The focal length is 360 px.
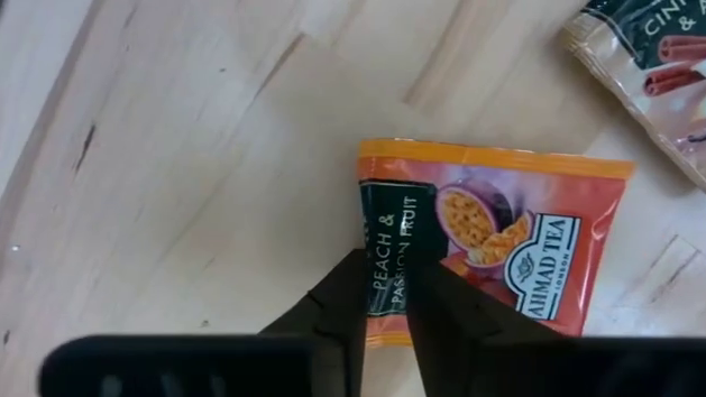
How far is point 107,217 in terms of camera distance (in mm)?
93

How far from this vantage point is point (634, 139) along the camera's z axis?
0.099 m

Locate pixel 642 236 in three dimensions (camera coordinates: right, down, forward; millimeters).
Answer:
(87, 11, 107)

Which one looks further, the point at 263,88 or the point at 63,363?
the point at 263,88

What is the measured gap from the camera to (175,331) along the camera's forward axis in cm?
10.3

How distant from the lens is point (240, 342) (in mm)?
36

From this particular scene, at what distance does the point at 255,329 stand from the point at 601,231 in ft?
0.328

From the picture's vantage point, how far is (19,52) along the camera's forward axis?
0.269 ft

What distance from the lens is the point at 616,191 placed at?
9.5 centimetres

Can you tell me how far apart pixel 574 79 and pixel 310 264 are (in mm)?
85

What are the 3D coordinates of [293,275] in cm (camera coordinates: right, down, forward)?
(-1.7, 2.1, 10.1)

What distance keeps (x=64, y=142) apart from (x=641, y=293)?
16.8cm

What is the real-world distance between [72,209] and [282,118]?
0.058 m

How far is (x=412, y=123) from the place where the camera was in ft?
0.306

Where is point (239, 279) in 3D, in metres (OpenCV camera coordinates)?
(-0.031, 0.023, 0.100)

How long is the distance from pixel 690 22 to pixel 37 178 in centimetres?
16.5

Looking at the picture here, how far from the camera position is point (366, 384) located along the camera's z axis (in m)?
0.113

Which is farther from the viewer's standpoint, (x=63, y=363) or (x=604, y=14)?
(x=604, y=14)

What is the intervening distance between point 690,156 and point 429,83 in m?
0.078

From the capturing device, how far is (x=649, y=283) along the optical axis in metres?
0.112
